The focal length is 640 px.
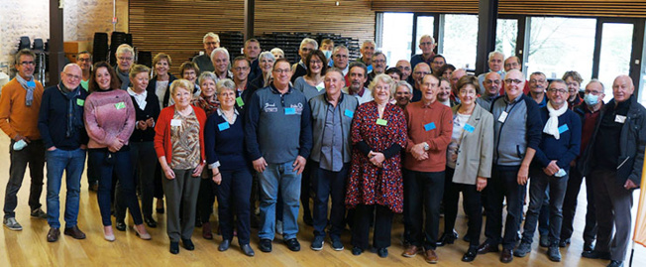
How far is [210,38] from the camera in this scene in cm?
740

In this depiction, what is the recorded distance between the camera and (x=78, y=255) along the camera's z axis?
5.14 meters

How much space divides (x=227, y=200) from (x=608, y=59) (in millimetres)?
9186

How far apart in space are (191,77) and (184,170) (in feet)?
3.86

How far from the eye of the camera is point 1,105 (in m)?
5.52

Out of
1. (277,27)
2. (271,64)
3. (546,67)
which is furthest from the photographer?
(277,27)

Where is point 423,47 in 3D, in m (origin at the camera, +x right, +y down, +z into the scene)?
(1.28, -1.09, 8.17)

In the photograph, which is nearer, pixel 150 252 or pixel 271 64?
pixel 150 252

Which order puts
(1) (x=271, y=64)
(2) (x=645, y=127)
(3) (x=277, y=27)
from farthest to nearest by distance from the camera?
(3) (x=277, y=27), (1) (x=271, y=64), (2) (x=645, y=127)

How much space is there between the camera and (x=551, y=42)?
12.9 m

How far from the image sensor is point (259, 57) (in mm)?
6703

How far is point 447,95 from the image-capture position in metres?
5.50

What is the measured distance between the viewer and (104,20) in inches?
620

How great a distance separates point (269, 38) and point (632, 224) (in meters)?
10.1

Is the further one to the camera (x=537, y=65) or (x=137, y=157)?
(x=537, y=65)

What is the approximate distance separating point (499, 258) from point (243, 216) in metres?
2.17

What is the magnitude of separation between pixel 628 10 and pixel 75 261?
32.2 ft

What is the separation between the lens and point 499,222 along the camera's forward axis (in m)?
5.41

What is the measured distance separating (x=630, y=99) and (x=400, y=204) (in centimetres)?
199

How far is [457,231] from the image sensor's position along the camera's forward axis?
20.0 ft

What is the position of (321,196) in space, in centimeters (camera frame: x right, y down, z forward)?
(-1, 52, 539)

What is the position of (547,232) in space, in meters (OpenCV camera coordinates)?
(2.03, 0.89, 5.81)

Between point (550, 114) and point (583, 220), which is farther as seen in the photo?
point (583, 220)
